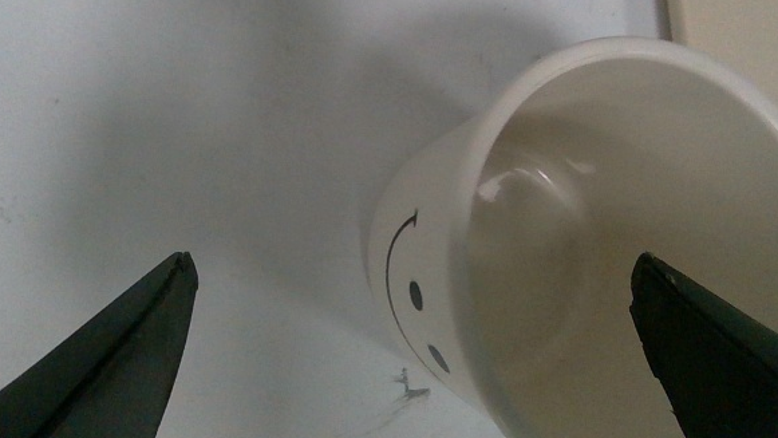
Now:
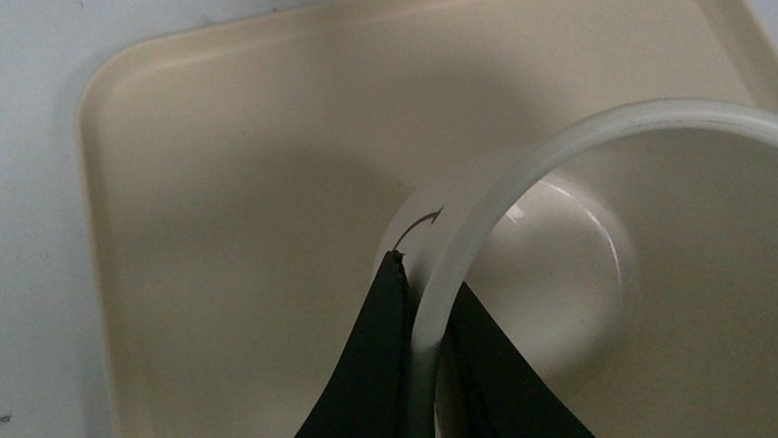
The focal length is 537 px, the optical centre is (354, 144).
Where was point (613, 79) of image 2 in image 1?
out of view
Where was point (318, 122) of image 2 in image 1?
out of view
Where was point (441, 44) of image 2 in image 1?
out of view
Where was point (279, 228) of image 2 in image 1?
out of view
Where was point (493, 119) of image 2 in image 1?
out of view
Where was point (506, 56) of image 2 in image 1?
out of view
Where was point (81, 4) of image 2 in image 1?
out of view
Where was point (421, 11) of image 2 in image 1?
out of view
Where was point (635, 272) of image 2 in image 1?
out of view
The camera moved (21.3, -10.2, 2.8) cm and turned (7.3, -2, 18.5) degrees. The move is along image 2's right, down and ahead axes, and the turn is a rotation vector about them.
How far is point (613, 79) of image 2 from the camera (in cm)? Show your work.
In image 1: out of view, so can't triangulate
Depth by eye ≈ 24.1 cm
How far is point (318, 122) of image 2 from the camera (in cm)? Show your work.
In image 1: out of view, so can't triangulate
Depth by eye ≈ 22.2 cm
